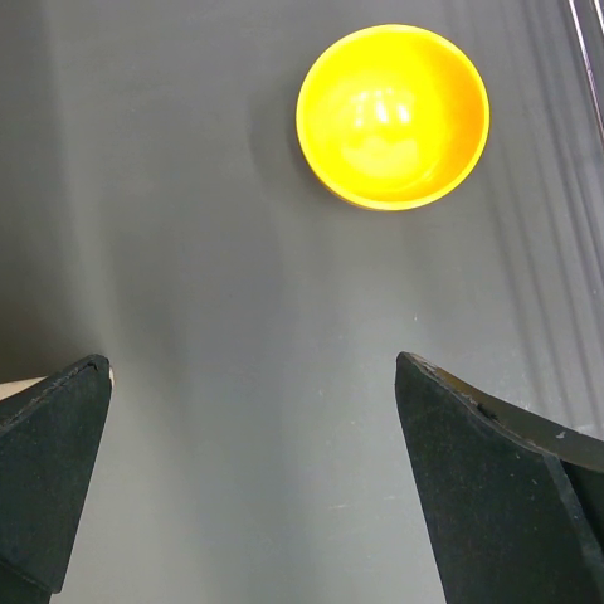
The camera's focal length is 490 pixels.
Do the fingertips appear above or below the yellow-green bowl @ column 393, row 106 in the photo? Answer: Below.
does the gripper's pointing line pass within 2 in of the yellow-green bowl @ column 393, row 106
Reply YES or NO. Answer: NO
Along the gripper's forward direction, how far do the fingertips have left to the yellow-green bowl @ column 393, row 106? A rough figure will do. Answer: Approx. 22 cm.
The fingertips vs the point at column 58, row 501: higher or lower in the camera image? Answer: Higher.
